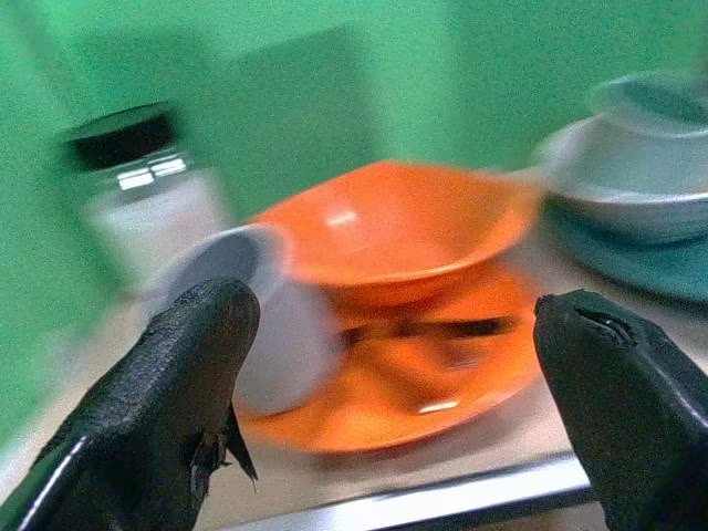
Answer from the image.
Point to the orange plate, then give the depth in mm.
(420, 387), 264 mm
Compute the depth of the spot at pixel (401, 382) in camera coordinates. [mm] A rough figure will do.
271 mm
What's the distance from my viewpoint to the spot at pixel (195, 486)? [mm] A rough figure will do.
72 mm
